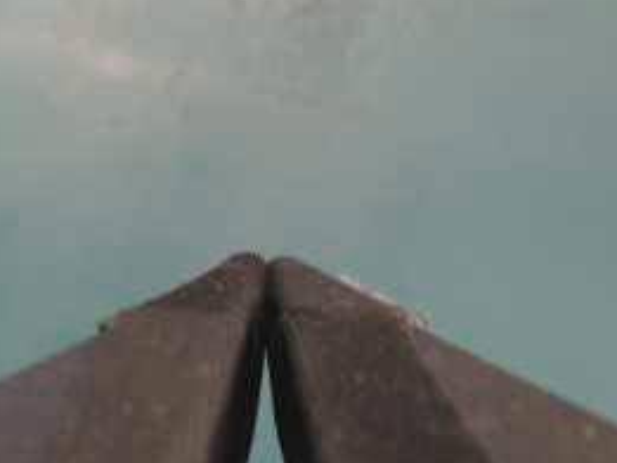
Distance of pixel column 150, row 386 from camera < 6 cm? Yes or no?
No
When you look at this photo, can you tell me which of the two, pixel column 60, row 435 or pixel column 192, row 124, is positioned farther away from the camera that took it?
Pixel column 192, row 124
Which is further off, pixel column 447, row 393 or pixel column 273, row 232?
Pixel column 273, row 232
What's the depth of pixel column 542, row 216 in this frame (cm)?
29.3 cm
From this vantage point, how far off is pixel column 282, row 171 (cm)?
29.1 cm
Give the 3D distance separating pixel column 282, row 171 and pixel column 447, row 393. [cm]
19.1 cm
